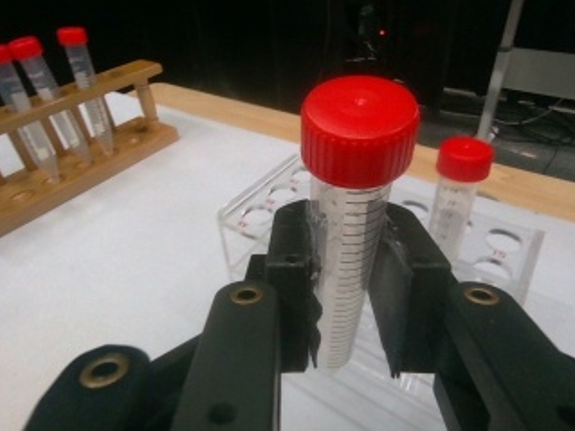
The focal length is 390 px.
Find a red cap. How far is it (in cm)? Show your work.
Pixel: (359, 112)
Edge pixels: (301, 132), (415, 132)
Size in the image = 415 - 301 = 114 px
Real size ≈ 1.6 cm
Depth = focal length · real size / size in the image = 390 · 1.6 / 114 = 5.5 cm
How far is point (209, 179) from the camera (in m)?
0.381
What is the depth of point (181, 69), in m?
1.548
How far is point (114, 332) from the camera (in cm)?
24.5
